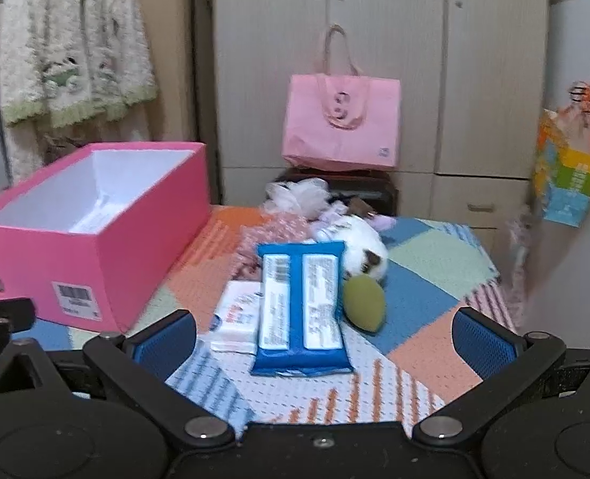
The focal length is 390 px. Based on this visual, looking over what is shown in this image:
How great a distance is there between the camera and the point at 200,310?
1.257 ft

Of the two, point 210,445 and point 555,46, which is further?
point 555,46

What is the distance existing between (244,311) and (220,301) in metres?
0.030

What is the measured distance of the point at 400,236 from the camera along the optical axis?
1.729 feet

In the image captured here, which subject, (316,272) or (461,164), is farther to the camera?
(461,164)

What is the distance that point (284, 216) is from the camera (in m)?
0.442

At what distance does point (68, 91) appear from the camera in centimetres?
93.3

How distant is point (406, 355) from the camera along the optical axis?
0.324 meters

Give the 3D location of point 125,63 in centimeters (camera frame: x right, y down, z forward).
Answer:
(-55.8, -55.8, 111.1)

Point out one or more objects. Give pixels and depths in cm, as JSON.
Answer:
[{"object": "blue wipes pack", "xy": [300, 306], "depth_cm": 33.0}, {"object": "green egg-shaped sponge", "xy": [364, 304], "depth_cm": 34.4}, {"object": "pink tote bag", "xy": [343, 125], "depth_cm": 105.8}, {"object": "white plush toy", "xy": [364, 248], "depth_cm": 37.8}, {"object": "wardrobe", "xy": [383, 13], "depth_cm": 100.4}, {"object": "open pink box", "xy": [105, 248], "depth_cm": 30.9}]

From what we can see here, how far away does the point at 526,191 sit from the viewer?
3.937 ft

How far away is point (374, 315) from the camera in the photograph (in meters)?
0.341

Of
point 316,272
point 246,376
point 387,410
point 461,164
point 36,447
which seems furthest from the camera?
point 461,164

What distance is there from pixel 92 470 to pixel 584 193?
99.8 cm

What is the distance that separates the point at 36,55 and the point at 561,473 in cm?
117.7

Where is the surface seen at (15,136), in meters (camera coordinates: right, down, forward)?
(-0.782, -0.272, 0.874)

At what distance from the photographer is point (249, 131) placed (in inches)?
48.13

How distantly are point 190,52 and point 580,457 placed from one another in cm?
149.6
